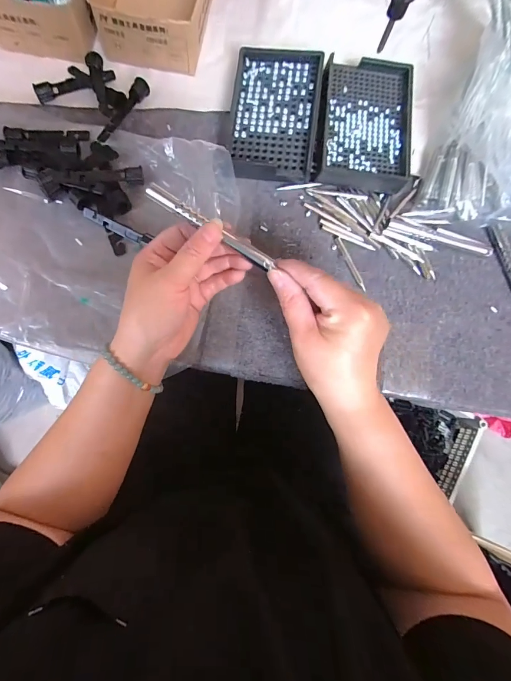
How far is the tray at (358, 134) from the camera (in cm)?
33.8
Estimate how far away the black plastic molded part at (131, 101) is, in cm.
34.7
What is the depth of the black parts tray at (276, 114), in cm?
34.4
